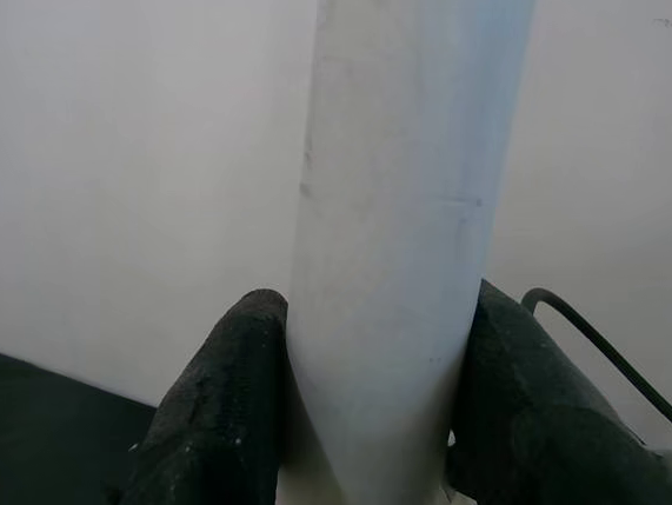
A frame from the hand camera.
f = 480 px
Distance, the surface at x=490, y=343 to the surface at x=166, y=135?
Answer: My estimate is 13.3 inches.
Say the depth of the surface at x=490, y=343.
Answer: I'd estimate 2.8 inches.
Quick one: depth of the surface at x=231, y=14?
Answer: Maybe 12.4 inches.
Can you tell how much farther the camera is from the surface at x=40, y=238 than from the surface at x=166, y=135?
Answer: The surface at x=40, y=238 is 2.1 inches farther back.
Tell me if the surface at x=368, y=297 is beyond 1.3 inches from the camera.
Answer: yes
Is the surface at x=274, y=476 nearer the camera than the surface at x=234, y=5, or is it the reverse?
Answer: The surface at x=274, y=476 is closer to the camera.
